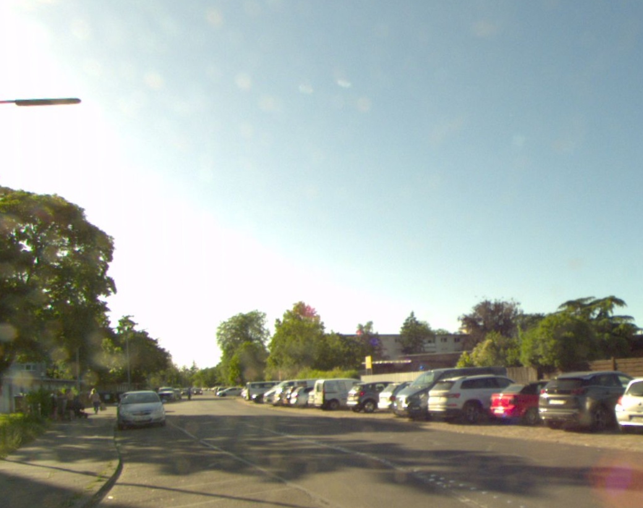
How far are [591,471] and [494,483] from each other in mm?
1995

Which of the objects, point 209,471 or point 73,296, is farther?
point 73,296

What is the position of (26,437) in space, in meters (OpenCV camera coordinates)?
(-8.61, 5.67, 18.60)

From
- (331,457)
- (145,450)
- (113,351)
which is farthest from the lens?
(113,351)

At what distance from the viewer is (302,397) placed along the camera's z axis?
36402 millimetres

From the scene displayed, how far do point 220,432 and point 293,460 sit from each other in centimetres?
876

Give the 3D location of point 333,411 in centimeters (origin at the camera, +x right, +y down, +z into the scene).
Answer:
(73, 865, 3107)

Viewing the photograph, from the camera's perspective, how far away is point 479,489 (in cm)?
740

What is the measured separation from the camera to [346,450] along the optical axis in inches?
512

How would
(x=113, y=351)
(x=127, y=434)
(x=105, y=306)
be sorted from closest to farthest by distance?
(x=127, y=434)
(x=105, y=306)
(x=113, y=351)

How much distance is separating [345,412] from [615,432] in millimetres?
17742

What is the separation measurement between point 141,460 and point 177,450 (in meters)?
1.55

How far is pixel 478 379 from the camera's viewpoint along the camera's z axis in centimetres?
1872

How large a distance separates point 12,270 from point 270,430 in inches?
744

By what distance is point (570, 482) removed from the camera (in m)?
7.36

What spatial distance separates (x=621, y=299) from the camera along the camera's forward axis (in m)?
28.8

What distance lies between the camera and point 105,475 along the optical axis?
1133 cm

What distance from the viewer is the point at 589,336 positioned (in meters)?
23.2

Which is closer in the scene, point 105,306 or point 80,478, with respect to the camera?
point 80,478

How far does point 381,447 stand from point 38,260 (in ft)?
109

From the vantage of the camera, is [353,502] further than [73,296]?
No

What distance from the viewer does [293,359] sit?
7390cm

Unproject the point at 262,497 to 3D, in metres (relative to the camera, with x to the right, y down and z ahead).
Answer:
(-0.86, 3.56, 8.16)
